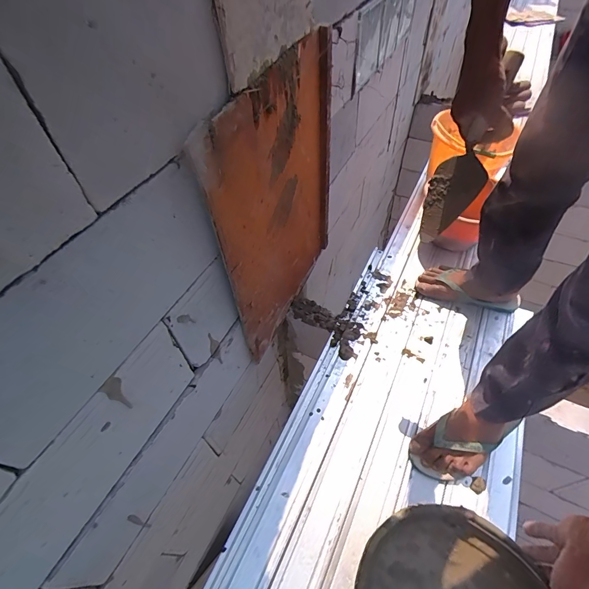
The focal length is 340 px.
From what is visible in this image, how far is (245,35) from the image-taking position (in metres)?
0.466

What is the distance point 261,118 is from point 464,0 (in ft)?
7.778

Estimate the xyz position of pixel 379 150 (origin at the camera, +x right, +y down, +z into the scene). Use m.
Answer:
(0.362, -0.611, 1.448)

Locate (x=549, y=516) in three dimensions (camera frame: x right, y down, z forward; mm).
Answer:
(765, 664, 1024)

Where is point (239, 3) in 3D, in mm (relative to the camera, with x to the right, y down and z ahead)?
(-70, -368, 432)

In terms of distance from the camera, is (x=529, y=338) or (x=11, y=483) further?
(x=529, y=338)

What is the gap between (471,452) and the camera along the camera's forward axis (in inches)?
26.28

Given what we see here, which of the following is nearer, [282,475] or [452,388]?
[282,475]

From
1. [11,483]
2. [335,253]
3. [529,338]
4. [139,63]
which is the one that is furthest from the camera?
[335,253]

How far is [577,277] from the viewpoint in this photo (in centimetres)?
45.0

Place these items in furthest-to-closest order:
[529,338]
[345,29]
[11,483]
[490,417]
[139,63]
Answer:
[345,29] → [490,417] → [529,338] → [11,483] → [139,63]

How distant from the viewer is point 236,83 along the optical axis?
1.571 ft

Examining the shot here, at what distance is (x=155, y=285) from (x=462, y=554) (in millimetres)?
581

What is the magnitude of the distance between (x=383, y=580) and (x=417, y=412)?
366 millimetres

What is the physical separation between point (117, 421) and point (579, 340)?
0.674 meters

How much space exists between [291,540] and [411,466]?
0.273 meters

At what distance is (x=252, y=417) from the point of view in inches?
44.45

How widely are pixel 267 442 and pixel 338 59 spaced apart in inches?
51.07

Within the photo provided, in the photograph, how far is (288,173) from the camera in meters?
0.726

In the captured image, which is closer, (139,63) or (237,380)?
(139,63)

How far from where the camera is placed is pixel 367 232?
1928 mm

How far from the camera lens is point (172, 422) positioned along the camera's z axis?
66.6 cm

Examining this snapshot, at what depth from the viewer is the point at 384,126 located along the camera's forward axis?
1.387m
